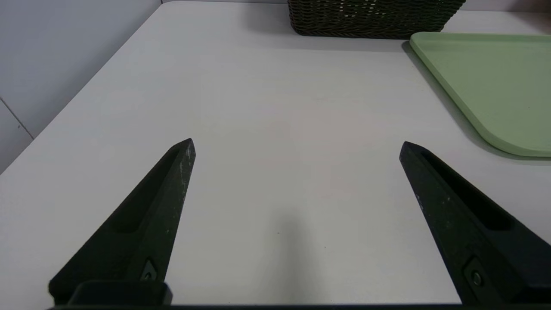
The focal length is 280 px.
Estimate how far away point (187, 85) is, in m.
0.33
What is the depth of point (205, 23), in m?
0.47
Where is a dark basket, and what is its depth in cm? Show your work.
Position in the image: (356, 18)
Edges: (290, 19), (448, 19)
Size in the image = 448 - 290 = 158 px
Actual size ≈ 23.6 cm
Distance from the camera = focal length * actual size / size in the image = 280 * 23.6 / 158 = 41.8 cm
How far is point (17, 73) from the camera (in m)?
0.26
